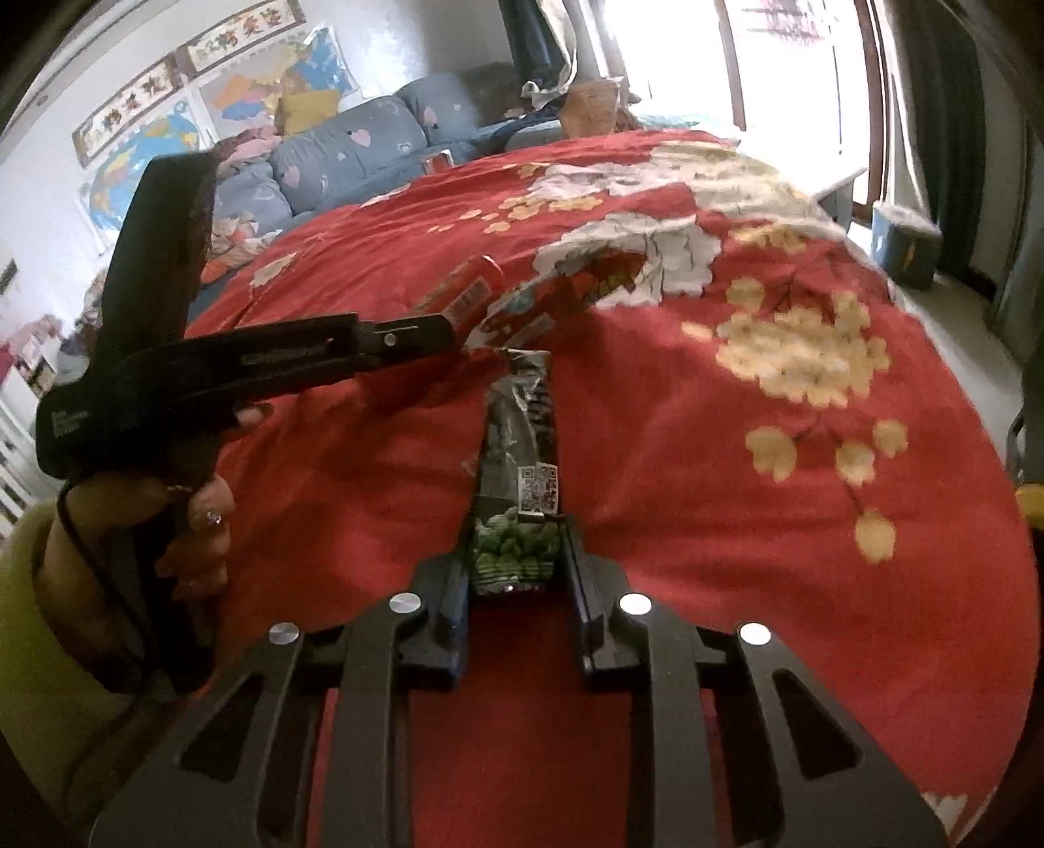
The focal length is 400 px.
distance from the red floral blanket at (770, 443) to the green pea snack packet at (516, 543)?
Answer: Estimated: 8.9 centimeters.
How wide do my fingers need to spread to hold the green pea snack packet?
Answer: About 2.2 centimeters, judging by the image.
